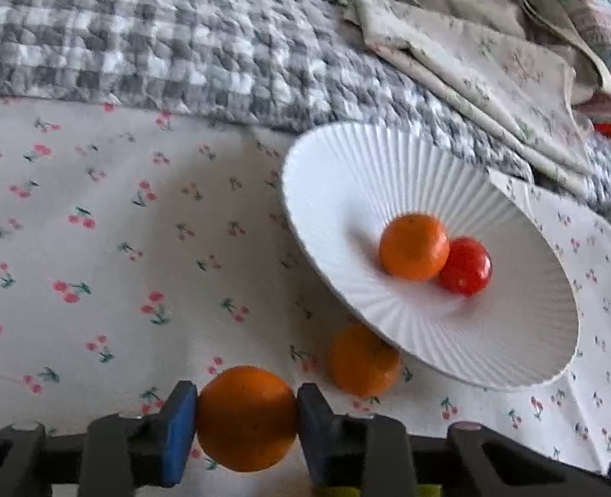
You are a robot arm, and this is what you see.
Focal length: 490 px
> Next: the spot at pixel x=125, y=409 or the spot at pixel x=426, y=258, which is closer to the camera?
The spot at pixel x=125, y=409
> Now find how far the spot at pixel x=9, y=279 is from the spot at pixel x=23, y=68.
16.8 centimeters
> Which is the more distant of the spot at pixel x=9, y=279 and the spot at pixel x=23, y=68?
The spot at pixel x=23, y=68
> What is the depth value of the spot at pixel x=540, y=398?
27.9 centimeters
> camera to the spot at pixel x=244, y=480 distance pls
17.8 centimeters
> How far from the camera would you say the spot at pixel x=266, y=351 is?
22.5 centimeters
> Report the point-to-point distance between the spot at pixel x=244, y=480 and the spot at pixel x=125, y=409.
5.7 centimeters
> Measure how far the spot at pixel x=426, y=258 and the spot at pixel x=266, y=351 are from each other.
11.2 centimeters
